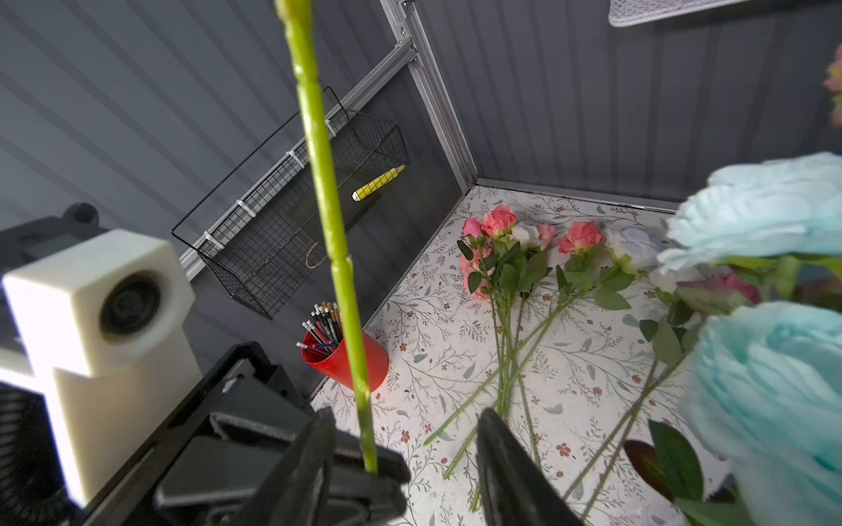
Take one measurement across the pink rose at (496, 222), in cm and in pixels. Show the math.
Real size ≈ 6.8 cm
Edge pixels: (484, 231), (513, 211)
Size in the image = √((513 − 484)² + (231 − 211)²) = 35 px
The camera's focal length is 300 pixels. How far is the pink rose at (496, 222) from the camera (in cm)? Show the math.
Depth = focal length × real size ÷ size in the image = 300 × 6.8 ÷ 35 = 58.3 cm
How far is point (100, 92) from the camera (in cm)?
39.5
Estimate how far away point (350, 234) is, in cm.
70.1
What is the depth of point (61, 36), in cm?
36.3
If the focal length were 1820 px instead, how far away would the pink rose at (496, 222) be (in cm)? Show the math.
Depth = focal length × real size ÷ size in the image = 1820 × 6.8 ÷ 35 = 353.6 cm
